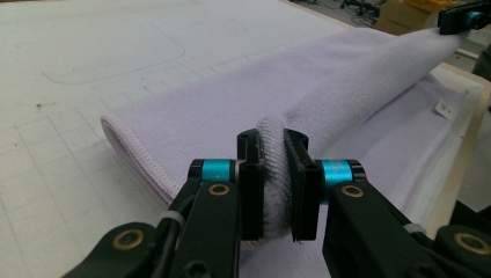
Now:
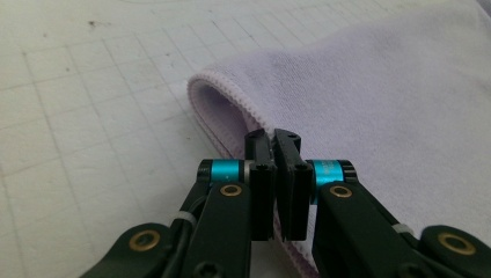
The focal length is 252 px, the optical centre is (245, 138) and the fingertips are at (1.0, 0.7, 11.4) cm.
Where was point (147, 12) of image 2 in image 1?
[88, 89]
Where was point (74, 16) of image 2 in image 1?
[24, 103]
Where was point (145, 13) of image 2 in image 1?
[85, 90]
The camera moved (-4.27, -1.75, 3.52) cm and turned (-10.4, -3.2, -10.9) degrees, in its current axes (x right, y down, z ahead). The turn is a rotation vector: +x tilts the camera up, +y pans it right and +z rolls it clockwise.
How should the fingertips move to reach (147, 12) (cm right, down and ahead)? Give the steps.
Match in image 1: (88, 89)
Lens distortion: small
Without the rotation = (88, 89) rotated by (10.4, 3.2, 10.9) degrees = (114, 13)
Parallax in x = 114 - 147 = -33 px
Pixels from centre = 114 - 245 = -131 px
Depth = (focal length × move right - pixels from centre × move ahead) / parallax = (252 × (-4.27) - (-131) × 3.52) / (-33) = (-1076.04 - (-461.12)) / (-33) = -614.92 / (-33) = 18.6 cm
Right of the camera = (x - centre x) × depth / focal length = (147 - 245) × 18.6 / 252 = -7.2 cm
Down from the camera = (y - centre y) × depth / focal length = (12 - 138) × 18.6 / 252 = -9.3 cm
From the fingertips = (right, down, depth) - fingertips = (-7.2, -9.3, 18.6) - (1.0, 0.7, 11.4) = (-8.2, -10.0, 7.2) cm
Between the fingers? no
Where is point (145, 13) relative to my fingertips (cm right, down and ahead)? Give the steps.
Match in image 1: (85, 90)
Lens distortion: small
Without the rotation = (85, 90) rotated by (10.4, 3.2, 10.9) degrees = (111, 13)
Parallax in x = 111 - 145 = -34 px
Pixels from centre = 111 - 245 = -134 px
Depth = (focal length × move right - pixels from centre × move ahead) / parallax = (252 × (-4.27) - (-134) × 3.52) / (-34) = (-1076.04 - (-471.68)) / (-34) = -604.36 / (-34) = 17.8 cm
Right of the camera ≈ -7.2 cm
Down from the camera ≈ -8.9 cm
From the fingertips = (right, down, depth) - fingertips = (-7.2, -8.9, 17.8) - (1.0, 0.7, 11.4) = (-8.2, -9.6, 6.4) cm
Between the fingers? no
